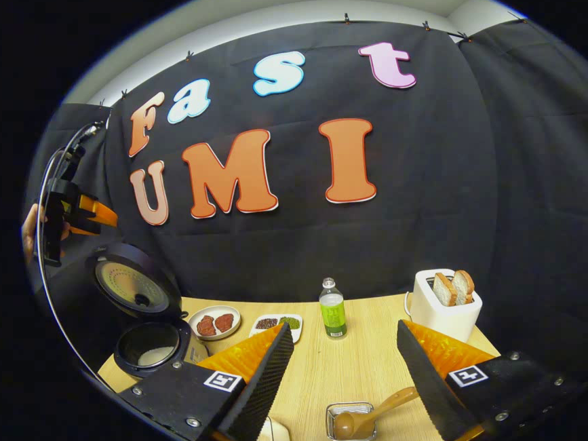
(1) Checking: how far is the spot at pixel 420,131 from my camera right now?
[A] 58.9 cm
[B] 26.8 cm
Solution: [A] 58.9 cm
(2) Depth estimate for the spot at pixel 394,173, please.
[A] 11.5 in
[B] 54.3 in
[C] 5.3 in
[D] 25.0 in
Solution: [D] 25.0 in
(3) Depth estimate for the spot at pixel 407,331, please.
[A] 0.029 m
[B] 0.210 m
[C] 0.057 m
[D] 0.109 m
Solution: [D] 0.109 m
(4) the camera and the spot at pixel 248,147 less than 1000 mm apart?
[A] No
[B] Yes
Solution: [B] Yes
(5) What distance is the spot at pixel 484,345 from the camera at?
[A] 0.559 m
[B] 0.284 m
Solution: [B] 0.284 m
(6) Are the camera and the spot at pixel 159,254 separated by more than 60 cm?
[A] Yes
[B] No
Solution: [A] Yes
